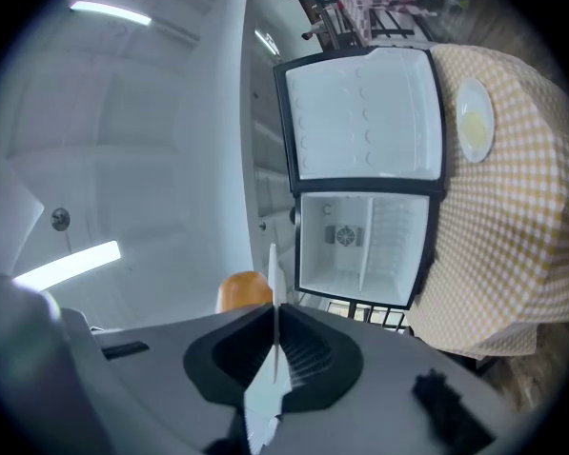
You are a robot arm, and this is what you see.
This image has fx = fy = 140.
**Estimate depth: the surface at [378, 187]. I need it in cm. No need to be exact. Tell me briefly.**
Close to 35cm.

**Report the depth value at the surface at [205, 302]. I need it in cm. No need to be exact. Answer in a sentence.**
The depth is 208cm.

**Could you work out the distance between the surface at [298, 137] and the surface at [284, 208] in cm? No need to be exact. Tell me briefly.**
Looks like 482cm.

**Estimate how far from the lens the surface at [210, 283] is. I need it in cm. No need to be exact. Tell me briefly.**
Approximately 238cm.

